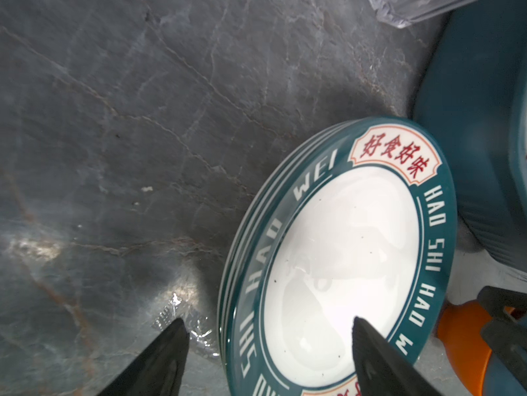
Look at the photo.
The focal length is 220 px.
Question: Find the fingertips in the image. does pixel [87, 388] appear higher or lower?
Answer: Lower.

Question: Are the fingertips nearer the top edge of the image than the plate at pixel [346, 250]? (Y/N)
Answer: N.

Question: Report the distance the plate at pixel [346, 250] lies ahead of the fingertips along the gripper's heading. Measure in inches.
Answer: 2.5

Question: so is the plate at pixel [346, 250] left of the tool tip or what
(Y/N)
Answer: N.

